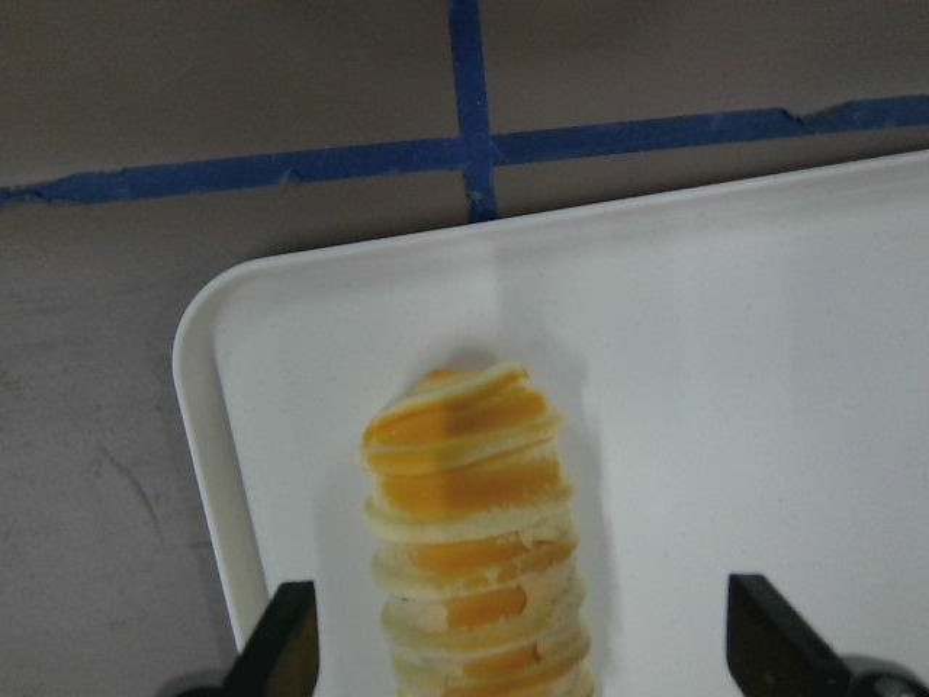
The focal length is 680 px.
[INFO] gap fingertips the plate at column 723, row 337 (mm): 123
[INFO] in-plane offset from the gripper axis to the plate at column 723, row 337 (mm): 76 to the right, 53 up
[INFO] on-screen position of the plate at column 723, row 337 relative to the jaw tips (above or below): above
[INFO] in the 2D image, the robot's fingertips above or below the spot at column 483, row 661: above
